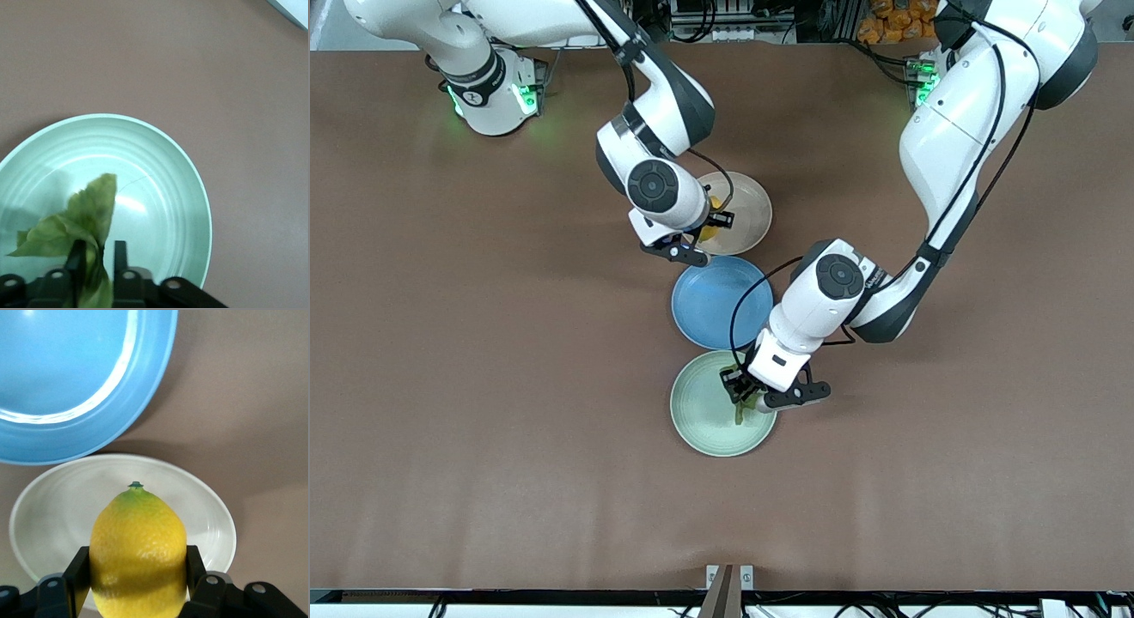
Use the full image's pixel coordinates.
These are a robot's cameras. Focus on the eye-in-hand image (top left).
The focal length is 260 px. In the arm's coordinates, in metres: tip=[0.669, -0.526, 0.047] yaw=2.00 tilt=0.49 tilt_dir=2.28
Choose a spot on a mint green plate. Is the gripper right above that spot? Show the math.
Mint green plate: at (169, 182)
Where the gripper would land: (77, 247)
Error right in the image ≈ 0.075 m
Error up in the image ≈ 0.048 m
Image right, in the arm's axes = (cos(yaw), sin(yaw)) = (cos(2.00), sin(2.00)) = (-0.416, 0.909)
Image up, in the arm's axes = (-sin(yaw), cos(yaw)) = (-0.909, -0.416)
Move = error right × image right + error up × image up = 0.075 × (-0.416, 0.909) + 0.048 × (-0.909, -0.416) = (-0.075, 0.048) m
New position = tip + move = (0.669, -0.526) + (-0.075, 0.048) = (0.594, -0.478) m
Distance to move = √((-0.075)² + 0.048²) = 0.089 m
Lined up (within 0.02 m)? 0.089 ≥ 0.02, so no
